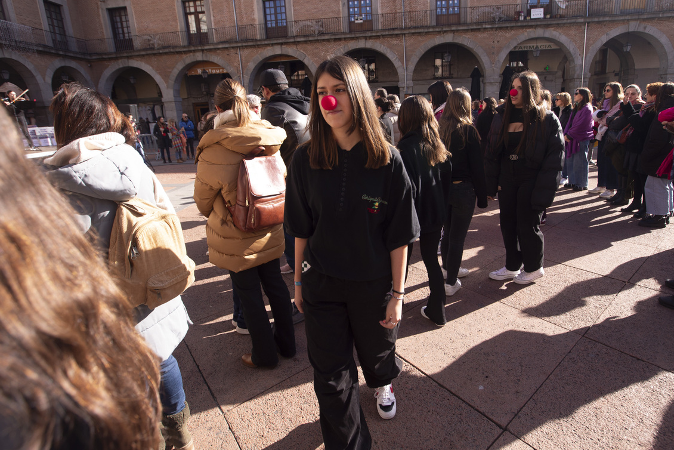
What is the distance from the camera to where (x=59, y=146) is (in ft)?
6.68

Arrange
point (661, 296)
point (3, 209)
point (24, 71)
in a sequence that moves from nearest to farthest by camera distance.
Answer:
point (3, 209) → point (661, 296) → point (24, 71)

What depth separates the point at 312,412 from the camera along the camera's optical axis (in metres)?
2.49

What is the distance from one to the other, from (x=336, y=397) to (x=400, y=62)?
23.0 m

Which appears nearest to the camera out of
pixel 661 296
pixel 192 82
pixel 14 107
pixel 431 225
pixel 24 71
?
pixel 431 225

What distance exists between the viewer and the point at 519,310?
11.6 ft

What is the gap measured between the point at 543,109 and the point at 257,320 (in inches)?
126

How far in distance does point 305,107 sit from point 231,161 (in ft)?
4.91

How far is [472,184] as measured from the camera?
11.7ft

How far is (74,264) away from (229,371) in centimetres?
251

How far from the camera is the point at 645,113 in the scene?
587cm

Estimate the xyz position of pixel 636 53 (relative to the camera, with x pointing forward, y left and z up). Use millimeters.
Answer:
(24334, -19100, 10912)

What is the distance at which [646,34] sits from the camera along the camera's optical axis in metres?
20.7

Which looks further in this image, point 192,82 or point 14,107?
point 192,82

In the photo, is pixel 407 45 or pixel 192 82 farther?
pixel 192 82

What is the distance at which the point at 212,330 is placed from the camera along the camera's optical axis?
3.54 m

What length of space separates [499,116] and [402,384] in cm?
290

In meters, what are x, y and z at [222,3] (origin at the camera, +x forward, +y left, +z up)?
(23.42, 6.97, 13.45)

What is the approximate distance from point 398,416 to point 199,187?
1996 mm

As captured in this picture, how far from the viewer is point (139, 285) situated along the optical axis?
1.82m

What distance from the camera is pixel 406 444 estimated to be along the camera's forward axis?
2205 millimetres

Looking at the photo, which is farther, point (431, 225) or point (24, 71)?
point (24, 71)

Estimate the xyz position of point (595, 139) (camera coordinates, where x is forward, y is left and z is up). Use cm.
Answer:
(785, -533, 176)
